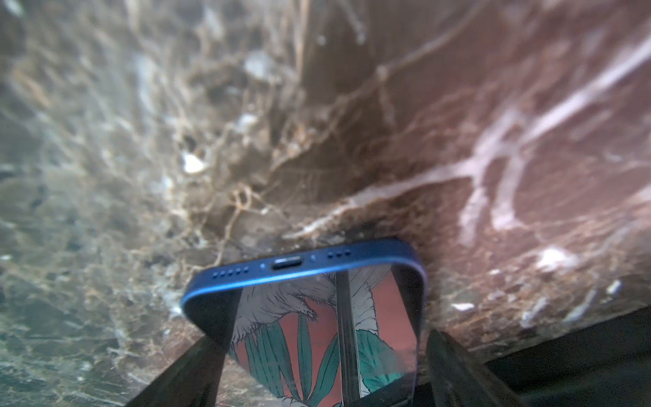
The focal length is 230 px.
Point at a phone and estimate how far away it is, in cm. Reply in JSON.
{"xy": [315, 318], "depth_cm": 8.0}
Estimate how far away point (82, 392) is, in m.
0.15
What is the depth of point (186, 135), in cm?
4.2
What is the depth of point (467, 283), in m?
0.08
